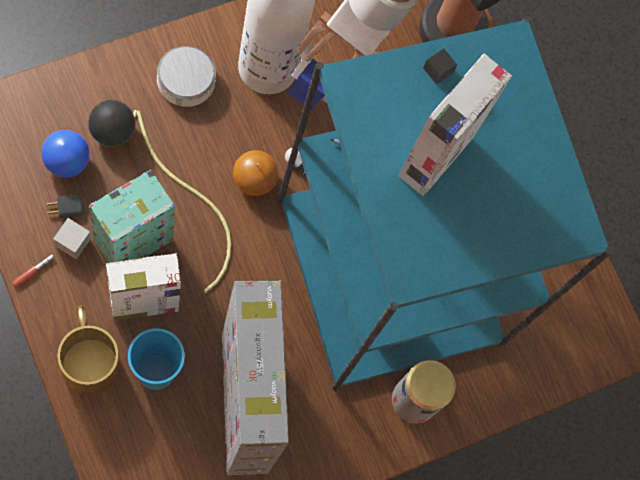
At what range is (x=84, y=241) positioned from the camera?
189.8 centimetres

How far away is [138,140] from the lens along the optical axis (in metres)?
1.977

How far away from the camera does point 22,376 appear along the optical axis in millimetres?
2534

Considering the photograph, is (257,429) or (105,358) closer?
(257,429)

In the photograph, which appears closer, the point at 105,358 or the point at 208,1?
the point at 105,358

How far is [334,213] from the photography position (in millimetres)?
1718

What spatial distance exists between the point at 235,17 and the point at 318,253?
390mm

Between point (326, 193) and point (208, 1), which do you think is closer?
point (326, 193)

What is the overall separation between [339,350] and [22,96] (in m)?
0.587

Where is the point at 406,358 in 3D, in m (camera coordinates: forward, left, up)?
(1.914, -0.121, -0.166)

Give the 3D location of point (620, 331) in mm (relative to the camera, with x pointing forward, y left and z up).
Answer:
(1982, -435, -133)

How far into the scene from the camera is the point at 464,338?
1932mm

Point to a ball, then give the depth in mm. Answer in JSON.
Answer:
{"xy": [65, 153], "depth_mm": 1891}

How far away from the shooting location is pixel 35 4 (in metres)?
2.748

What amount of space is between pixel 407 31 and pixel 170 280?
0.588 metres

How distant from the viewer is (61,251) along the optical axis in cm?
191.7

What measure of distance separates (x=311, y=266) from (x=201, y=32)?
39.7 centimetres

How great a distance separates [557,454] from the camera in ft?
8.568
